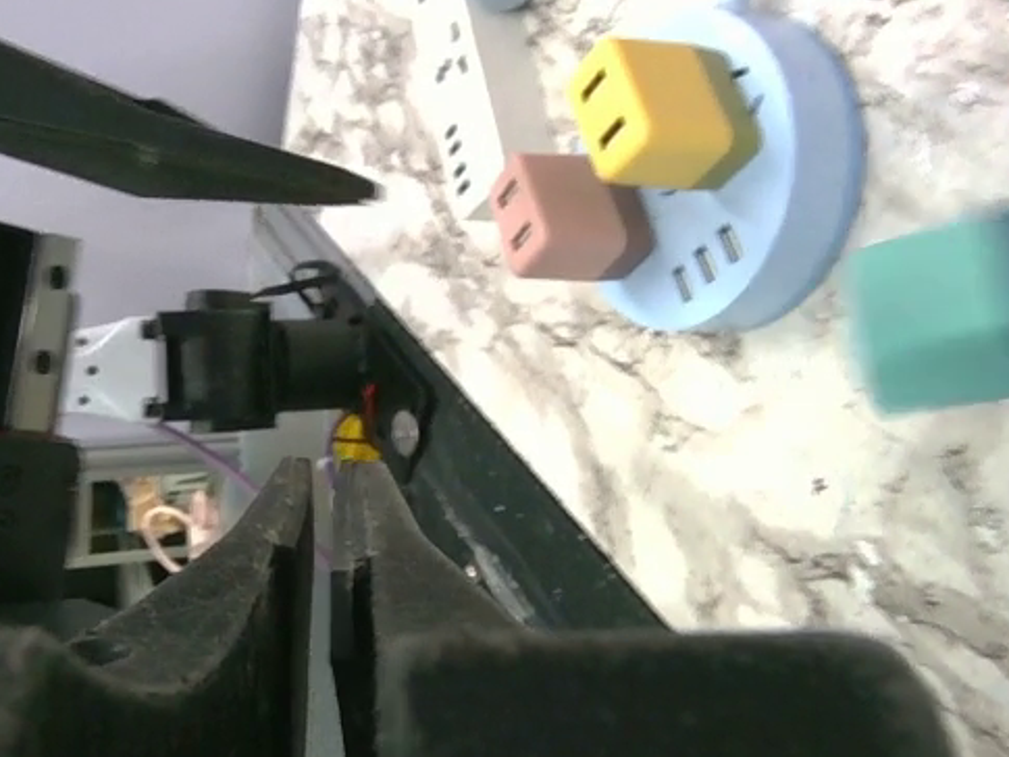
Query: Which way would a fan aimed from the yellow plug located at 662,117 at the teal plug located at 974,304 push the air, right or left as seen by the camera?
Result: Right
Query: Sorting by position in the frame with the lowest in the image listed first, which of the yellow plug located at 662,117 or the teal plug located at 974,304 comes first?
Result: The teal plug
Query: Someone sharing the camera's viewpoint is told to glance toward the teal plug located at 974,304. With 12 o'clock straight ahead, should they glance nearer 3 o'clock or 9 o'clock?
Result: 3 o'clock
Query: If you convert top-origin pixel y to y-up coordinates using y' = height - y, which has the smaller y', the teal plug located at 974,304 or the yellow plug located at 662,117?
Result: The teal plug
